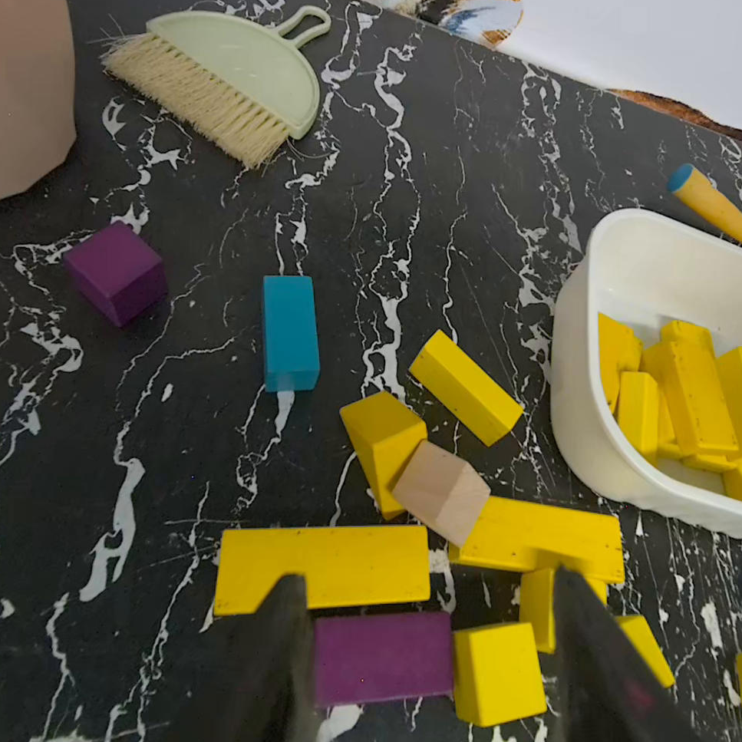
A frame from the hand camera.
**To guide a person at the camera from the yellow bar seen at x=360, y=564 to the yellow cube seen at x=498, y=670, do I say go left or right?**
right

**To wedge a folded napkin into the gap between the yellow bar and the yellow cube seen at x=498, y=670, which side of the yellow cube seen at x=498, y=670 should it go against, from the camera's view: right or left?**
left

